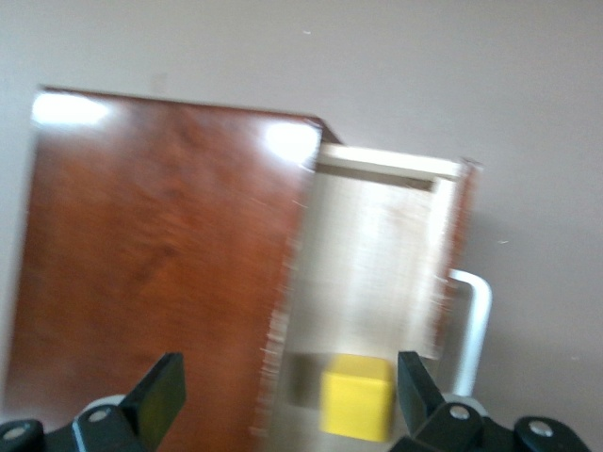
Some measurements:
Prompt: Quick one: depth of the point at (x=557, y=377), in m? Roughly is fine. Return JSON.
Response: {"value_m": 0.40}

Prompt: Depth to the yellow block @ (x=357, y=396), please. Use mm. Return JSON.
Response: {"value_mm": 276}

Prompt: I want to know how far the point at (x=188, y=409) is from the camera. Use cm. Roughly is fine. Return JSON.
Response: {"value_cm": 28}

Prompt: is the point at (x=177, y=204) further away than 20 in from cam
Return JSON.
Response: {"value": false}

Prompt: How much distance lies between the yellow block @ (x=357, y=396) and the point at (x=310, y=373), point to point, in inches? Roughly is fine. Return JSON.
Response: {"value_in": 2}

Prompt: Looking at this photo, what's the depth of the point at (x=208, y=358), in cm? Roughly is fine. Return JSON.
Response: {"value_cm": 28}

